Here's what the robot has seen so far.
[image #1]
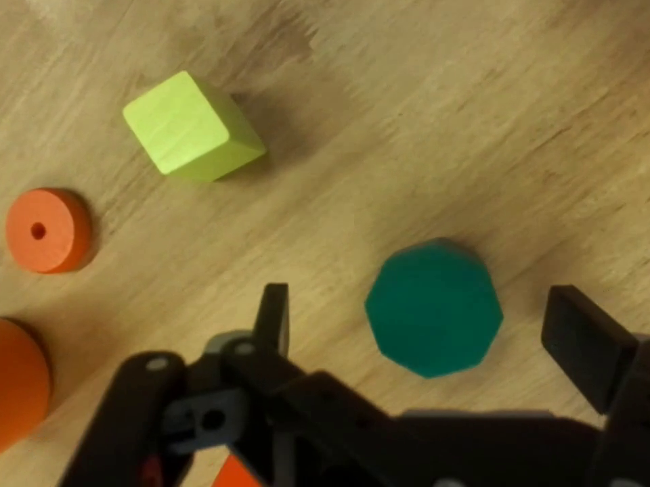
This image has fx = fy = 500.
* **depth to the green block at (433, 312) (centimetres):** 14.0
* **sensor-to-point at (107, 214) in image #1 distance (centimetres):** 21.4
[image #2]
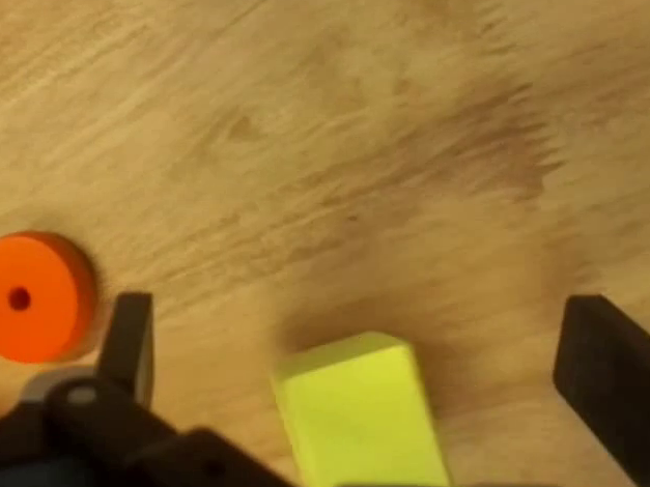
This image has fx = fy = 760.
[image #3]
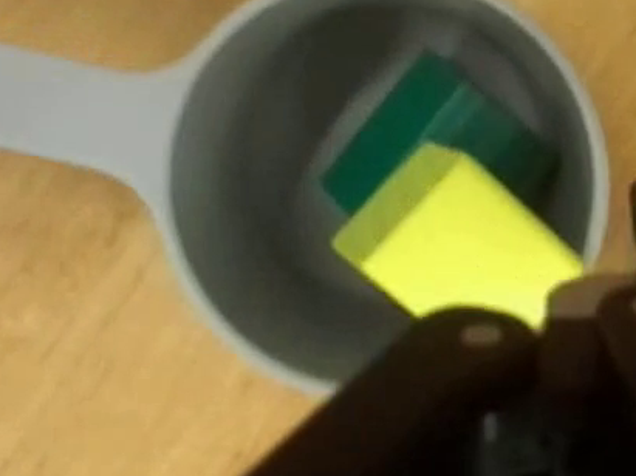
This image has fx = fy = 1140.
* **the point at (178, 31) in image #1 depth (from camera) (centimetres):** 20.0
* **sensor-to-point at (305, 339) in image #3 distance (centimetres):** 25.4
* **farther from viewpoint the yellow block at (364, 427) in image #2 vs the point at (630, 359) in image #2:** yellow block at (364, 427) in image #2
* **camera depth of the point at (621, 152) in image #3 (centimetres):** 27.3
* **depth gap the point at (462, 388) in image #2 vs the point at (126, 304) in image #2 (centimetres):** 4.6
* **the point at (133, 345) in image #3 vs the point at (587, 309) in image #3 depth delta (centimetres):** 15.8
